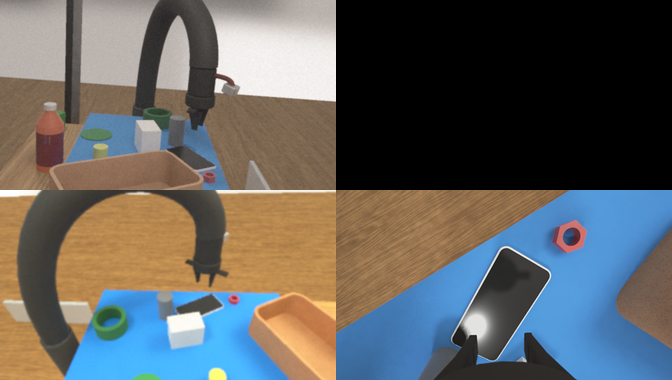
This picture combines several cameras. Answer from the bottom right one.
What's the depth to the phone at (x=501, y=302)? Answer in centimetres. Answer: ~22.0 centimetres
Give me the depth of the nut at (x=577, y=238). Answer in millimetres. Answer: ~198 millimetres
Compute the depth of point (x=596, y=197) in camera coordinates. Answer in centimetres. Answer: ~19.7 centimetres
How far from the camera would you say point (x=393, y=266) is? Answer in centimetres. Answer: ~114.0 centimetres
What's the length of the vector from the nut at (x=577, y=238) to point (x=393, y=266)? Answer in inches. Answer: ~50.0 inches
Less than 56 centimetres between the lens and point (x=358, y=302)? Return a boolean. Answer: false
